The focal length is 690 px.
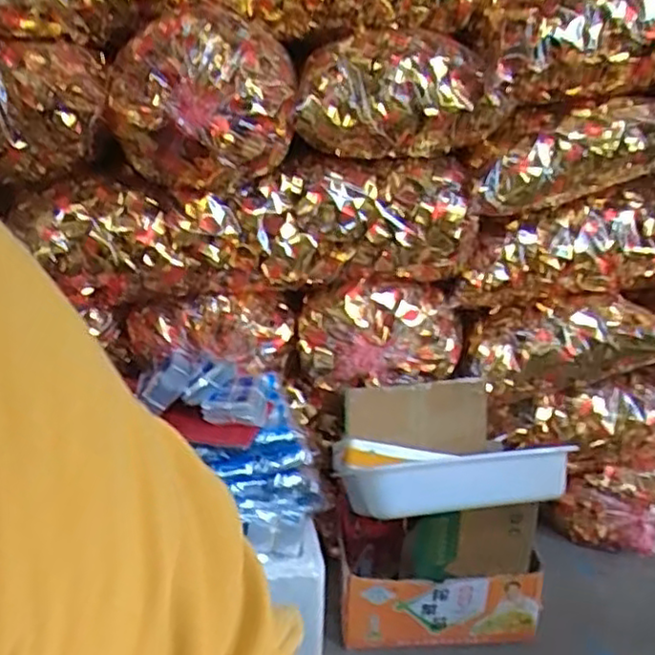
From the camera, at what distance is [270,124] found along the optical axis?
1.061 meters

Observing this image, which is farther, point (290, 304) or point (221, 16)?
point (290, 304)

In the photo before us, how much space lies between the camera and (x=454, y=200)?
1.164 metres

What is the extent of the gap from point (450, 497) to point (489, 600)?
30.3cm

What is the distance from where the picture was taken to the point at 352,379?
1.209 m

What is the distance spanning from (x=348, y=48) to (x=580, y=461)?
2.902 ft

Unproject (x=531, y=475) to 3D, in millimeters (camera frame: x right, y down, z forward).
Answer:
(286, 207, 965)

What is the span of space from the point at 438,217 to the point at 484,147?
0.144 m

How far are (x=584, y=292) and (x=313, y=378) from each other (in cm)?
52.6

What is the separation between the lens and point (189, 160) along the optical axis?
42.25 inches

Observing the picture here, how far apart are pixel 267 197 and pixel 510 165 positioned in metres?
0.414

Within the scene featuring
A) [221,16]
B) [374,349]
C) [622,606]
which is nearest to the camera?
[221,16]

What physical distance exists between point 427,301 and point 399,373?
142 mm

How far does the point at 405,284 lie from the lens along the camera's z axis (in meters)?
1.245

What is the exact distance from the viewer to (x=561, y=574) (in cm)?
140.5

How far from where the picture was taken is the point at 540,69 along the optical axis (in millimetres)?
1120

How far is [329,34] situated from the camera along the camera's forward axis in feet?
3.896

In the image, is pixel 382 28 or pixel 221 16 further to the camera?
pixel 382 28

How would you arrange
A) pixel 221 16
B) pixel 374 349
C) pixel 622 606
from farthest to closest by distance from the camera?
pixel 622 606 > pixel 374 349 > pixel 221 16

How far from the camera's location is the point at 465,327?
4.283ft

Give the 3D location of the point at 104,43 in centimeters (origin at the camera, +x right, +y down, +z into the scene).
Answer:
(-35.3, -45.0, 109.1)

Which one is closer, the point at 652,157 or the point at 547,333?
the point at 652,157

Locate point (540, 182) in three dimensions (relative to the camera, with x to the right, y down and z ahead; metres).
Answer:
(0.361, -0.245, 1.164)
